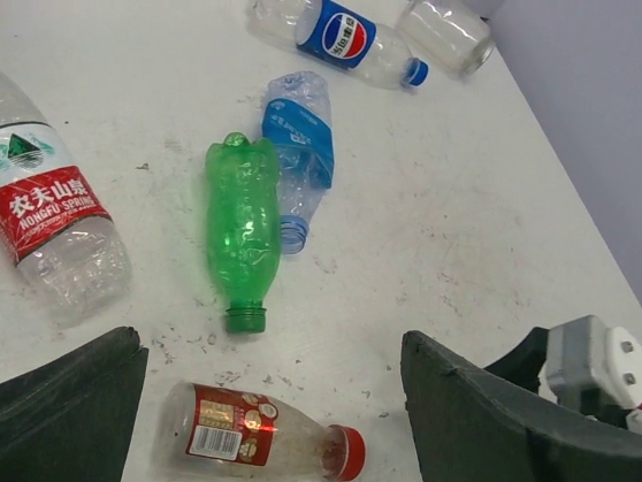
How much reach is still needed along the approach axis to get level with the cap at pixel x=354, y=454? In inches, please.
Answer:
2.0 inches
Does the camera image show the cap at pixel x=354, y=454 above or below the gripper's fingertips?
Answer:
below
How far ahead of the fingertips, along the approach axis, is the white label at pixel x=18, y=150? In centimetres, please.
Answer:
18.7 centimetres
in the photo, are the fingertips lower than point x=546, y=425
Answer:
no
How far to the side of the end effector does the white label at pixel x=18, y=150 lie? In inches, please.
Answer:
left by 6.7 inches
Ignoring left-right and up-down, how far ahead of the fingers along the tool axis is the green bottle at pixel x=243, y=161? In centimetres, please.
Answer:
24.2 centimetres
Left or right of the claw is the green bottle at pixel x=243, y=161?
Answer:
left
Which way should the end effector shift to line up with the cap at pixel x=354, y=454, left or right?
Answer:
right
